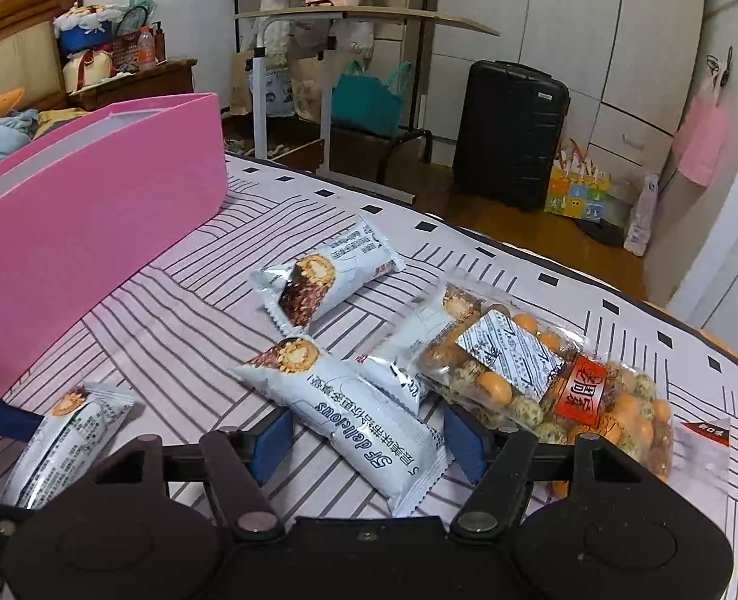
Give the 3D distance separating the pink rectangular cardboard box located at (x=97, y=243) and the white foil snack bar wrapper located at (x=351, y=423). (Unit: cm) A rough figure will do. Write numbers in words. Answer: Twenty-one centimetres.
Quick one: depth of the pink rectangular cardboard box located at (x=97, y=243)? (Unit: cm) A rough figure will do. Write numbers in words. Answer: Twenty-one centimetres.
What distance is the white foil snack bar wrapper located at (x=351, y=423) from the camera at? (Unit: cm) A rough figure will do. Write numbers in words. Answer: Fourteen centimetres.
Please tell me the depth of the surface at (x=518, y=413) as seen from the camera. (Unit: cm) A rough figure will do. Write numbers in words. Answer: Fourteen centimetres.
